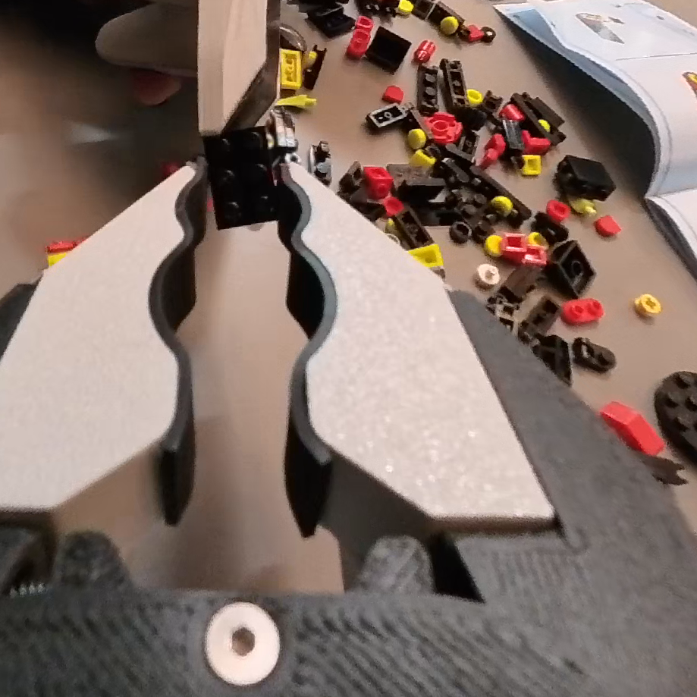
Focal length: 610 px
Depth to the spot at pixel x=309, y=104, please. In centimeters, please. 22.8 cm
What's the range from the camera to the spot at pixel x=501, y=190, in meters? 0.239 m
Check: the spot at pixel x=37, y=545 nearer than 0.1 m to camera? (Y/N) Y
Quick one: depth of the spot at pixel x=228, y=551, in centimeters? 16.8 cm
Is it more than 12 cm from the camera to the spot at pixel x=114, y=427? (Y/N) N
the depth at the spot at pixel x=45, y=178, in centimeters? 18.3 cm
